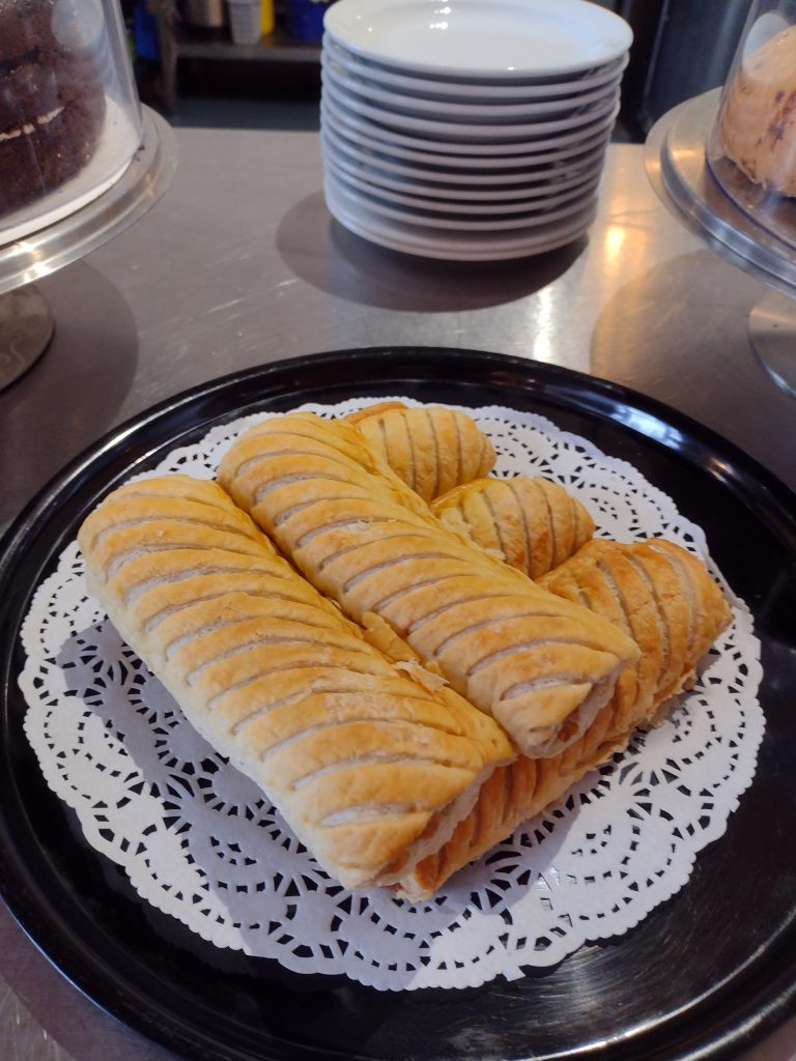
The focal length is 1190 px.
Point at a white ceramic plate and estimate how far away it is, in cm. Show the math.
Location: (465, 106)
Edges: (332, 83), (609, 97)
Size in pixels = √((609 - 332)² + (97 - 83)²) = 277 px
Actual size ≈ 15.2 cm
Distance = focal length × actual size / size in pixels = 1190 × 15.2 / 277 = 65.3 cm
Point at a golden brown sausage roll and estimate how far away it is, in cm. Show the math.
Location: (285, 679)
Edges: (104, 500), (445, 835)
Size in pixels = √((445 - 104)² + (835 - 500)²) = 478 px
Actual size ≈ 16.5 cm
Distance = focal length × actual size / size in pixels = 1190 × 16.5 / 478 = 41.1 cm
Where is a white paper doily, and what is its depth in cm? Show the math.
Location: (280, 882)
Edges: (47, 781), (752, 776)
Size in pixels = √((752 - 47)² + (781 - 776)²) = 705 px
Actual size ≈ 25.9 cm
Distance = focal length × actual size / size in pixels = 1190 × 25.9 / 705 = 43.7 cm
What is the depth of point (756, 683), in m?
0.48
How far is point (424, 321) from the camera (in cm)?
70.8
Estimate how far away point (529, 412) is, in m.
0.60
